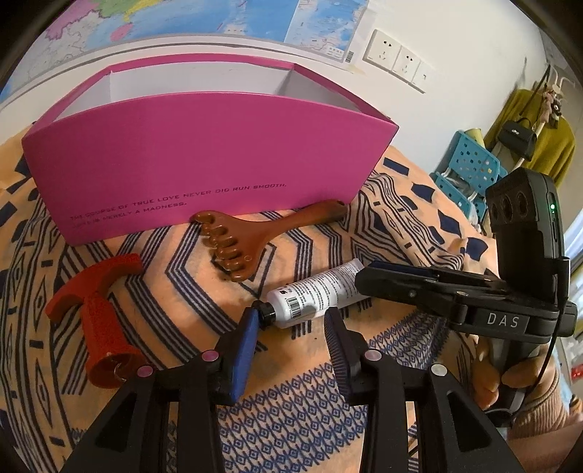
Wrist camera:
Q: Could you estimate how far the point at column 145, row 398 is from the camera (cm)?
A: Estimated at 4.9 centimeters.
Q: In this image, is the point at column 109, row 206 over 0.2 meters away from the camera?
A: no
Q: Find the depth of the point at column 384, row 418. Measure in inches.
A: Estimated at 1.9 inches.
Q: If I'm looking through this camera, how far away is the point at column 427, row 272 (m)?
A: Close to 0.157 meters.
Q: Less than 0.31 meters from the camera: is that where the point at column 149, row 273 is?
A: yes
